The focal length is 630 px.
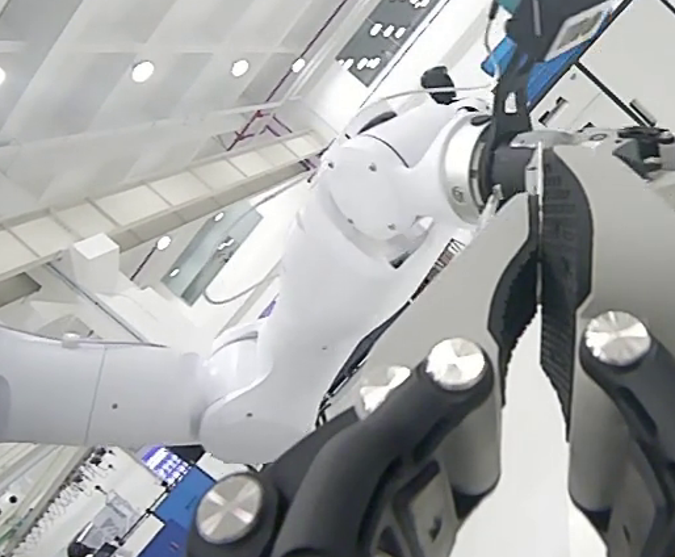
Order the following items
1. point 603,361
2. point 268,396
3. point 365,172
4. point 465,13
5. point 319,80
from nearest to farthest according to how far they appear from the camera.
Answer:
point 603,361 → point 365,172 → point 268,396 → point 465,13 → point 319,80

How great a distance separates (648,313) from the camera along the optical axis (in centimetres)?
9.9

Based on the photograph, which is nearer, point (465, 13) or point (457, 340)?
point (457, 340)

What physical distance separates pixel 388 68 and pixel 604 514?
7.800 m

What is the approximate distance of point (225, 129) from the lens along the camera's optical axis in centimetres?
802.3

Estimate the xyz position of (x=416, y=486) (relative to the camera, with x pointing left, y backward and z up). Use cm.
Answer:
(-1.2, -9.5, -3.0)

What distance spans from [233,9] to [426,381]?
24.320 feet

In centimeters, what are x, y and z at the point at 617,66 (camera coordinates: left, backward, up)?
(-96.7, -197.1, 73.6)

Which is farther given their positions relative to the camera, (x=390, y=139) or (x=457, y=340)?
(x=390, y=139)

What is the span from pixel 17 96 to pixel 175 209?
2176 millimetres

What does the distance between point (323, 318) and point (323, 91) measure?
312.77 inches

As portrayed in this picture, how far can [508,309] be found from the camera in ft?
0.385

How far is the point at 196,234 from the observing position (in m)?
7.953

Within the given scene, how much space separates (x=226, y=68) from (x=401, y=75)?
199.2 cm

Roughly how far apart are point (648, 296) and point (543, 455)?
242.8 centimetres

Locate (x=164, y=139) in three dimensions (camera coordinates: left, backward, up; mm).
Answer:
(1872, -7511, 1576)

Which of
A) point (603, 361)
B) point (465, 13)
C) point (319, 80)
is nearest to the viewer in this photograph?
point (603, 361)

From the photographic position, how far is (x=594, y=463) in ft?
0.336

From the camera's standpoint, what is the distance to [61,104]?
20.578ft

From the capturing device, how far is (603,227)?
107 millimetres

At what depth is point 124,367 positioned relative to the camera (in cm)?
64.7

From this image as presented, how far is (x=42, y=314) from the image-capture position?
6.851 meters

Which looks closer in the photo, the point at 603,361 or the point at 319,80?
the point at 603,361
